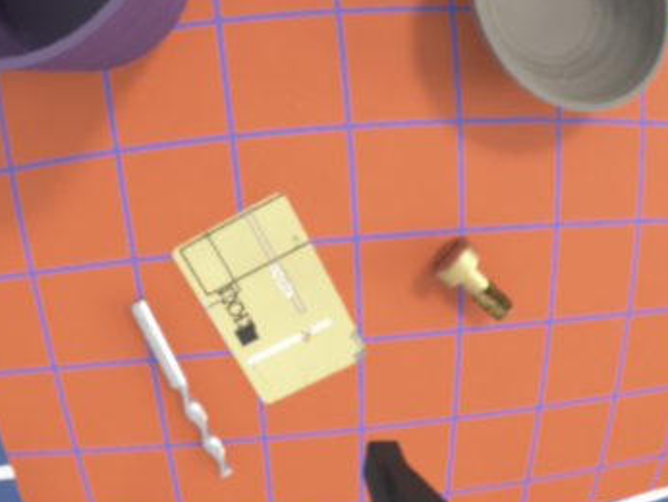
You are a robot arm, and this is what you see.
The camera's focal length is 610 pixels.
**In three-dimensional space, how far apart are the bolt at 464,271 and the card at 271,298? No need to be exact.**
8 cm

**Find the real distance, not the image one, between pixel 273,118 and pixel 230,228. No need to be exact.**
5 cm

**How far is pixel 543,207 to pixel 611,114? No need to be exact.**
6 cm

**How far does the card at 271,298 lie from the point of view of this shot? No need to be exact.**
27 cm

